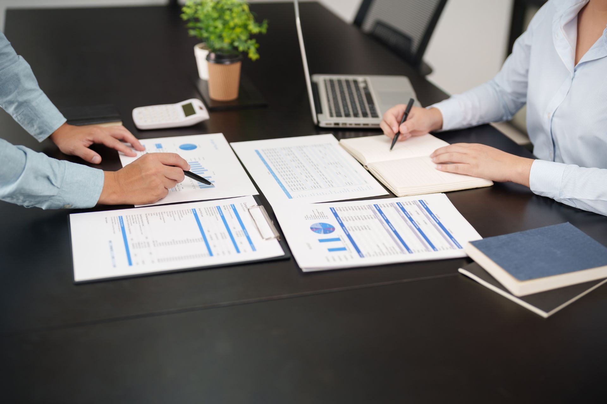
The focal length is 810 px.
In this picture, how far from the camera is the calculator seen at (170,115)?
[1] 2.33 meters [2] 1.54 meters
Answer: 2
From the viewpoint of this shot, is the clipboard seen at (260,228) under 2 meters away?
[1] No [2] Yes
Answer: 2
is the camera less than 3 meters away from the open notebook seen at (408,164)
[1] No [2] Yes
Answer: 2
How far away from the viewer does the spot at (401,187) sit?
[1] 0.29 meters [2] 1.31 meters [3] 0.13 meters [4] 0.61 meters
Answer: 2
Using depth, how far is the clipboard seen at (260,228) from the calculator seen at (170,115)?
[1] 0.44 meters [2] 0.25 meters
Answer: 1
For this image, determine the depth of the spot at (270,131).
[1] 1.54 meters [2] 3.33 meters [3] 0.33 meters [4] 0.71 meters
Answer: 1
